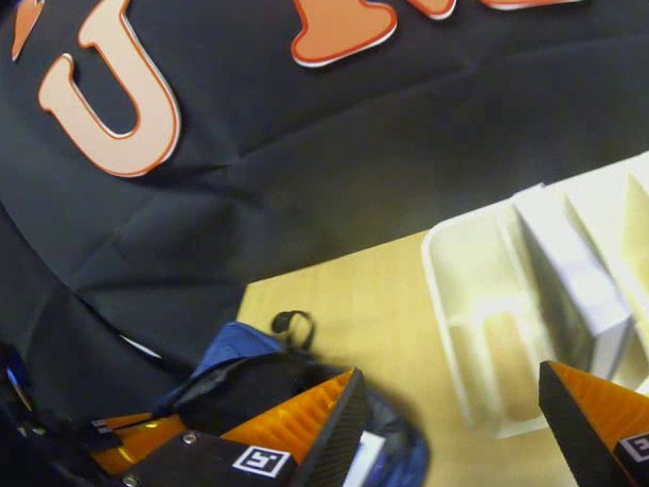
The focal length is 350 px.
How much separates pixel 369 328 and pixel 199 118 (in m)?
0.436

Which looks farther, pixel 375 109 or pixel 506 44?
pixel 375 109

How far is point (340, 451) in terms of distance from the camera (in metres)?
0.102

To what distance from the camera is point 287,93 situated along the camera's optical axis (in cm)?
37.6

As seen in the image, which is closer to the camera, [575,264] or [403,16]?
[575,264]

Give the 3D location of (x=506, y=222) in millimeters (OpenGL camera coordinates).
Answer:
(191, 25, -321)

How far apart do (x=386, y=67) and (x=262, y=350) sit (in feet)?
1.465

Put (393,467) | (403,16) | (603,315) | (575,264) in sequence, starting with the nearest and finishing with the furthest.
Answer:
(603,315)
(575,264)
(403,16)
(393,467)

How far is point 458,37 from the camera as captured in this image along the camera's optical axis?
0.291 metres

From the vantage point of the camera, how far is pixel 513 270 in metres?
0.368

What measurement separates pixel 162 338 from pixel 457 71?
0.874 meters

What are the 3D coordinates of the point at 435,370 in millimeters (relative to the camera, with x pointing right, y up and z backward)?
(140, -202, -420)

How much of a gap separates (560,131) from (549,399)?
1.467ft

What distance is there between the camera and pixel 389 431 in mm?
357

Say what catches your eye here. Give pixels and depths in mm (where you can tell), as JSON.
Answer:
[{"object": "schoolbag", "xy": [239, 346], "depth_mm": 488}, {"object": "white book", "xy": [357, 473]}]

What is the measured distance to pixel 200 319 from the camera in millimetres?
785

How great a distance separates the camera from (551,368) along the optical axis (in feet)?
0.359

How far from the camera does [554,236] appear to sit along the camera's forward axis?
21.0 centimetres
